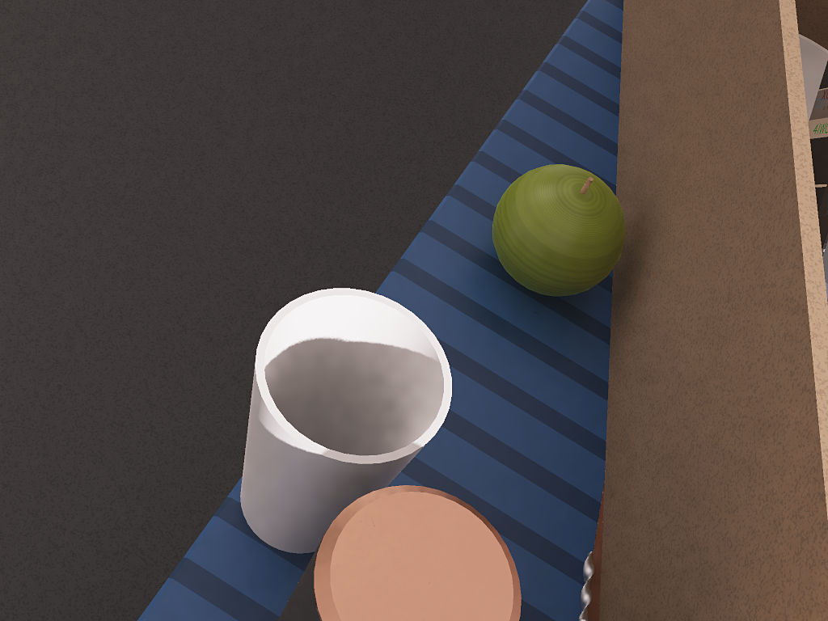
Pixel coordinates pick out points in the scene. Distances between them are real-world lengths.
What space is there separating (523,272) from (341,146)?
1285 millimetres

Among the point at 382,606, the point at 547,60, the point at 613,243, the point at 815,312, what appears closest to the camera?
the point at 382,606

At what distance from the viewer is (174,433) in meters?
1.43

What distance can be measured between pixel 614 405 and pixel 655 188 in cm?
11.6

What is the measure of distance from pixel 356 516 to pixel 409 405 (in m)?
0.09

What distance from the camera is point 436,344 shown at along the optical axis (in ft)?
1.29

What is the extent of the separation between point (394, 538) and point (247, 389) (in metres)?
1.18

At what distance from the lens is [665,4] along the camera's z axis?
63.0 centimetres

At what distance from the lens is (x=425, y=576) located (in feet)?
1.09

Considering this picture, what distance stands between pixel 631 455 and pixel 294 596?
19.2cm

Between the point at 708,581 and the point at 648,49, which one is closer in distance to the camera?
the point at 708,581

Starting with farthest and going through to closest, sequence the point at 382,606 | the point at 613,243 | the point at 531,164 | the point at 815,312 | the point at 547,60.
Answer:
the point at 547,60
the point at 531,164
the point at 613,243
the point at 815,312
the point at 382,606

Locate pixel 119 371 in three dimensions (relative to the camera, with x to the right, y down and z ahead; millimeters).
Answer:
(-394, 82, 1453)

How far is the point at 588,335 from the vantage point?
0.56 m

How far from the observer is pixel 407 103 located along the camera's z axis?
6.174ft

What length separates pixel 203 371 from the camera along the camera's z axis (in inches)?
58.58

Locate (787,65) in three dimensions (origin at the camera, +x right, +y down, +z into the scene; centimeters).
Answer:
(15.2, -10.0, 44.4)

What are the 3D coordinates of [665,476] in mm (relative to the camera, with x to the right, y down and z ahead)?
(103, 68, 446)

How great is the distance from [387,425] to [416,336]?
50 mm

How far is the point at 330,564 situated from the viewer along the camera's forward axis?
32.5 cm

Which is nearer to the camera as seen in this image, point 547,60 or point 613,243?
point 613,243

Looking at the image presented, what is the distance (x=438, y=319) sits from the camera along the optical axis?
0.54 metres
